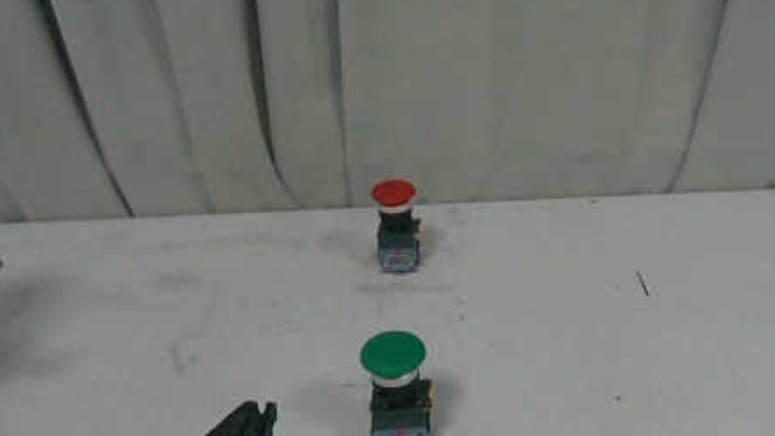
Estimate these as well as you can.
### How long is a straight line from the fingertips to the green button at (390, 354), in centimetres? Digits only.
31.8

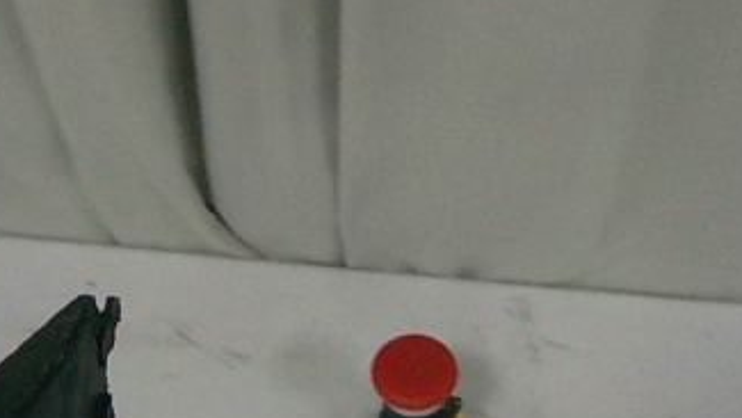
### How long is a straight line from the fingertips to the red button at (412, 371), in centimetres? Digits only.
30.3

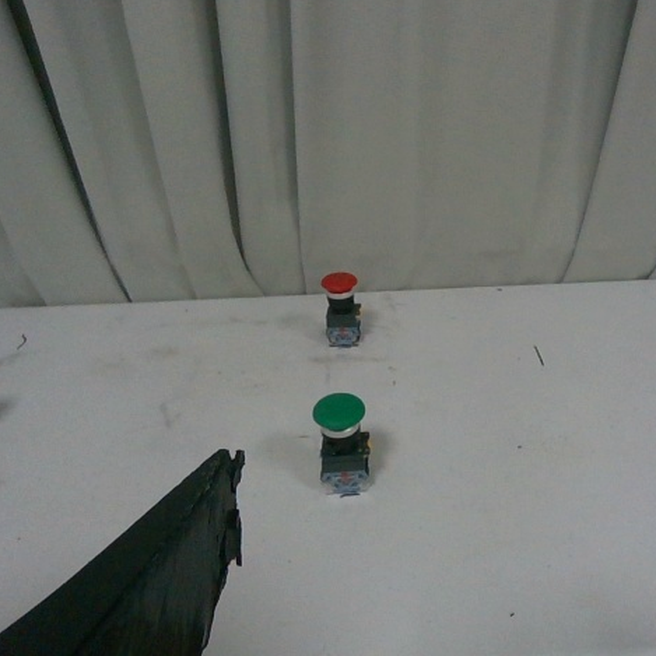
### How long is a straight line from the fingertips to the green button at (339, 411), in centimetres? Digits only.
31.9

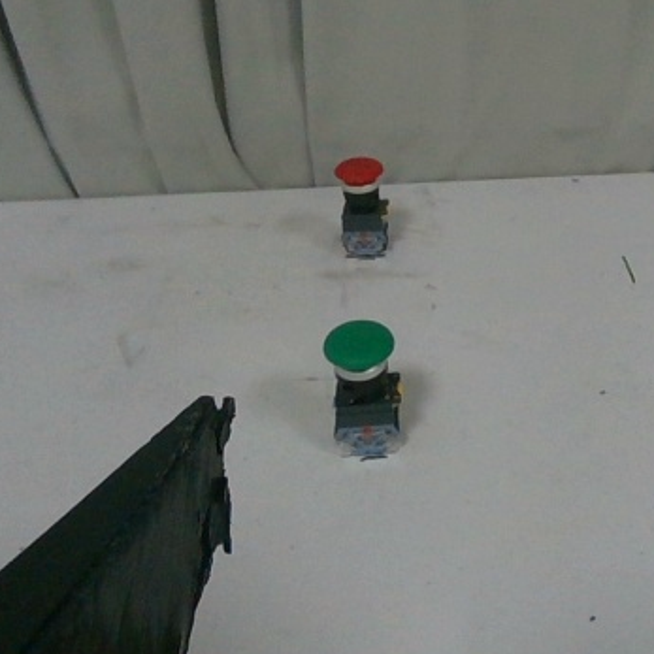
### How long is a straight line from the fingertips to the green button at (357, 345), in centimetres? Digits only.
31.9

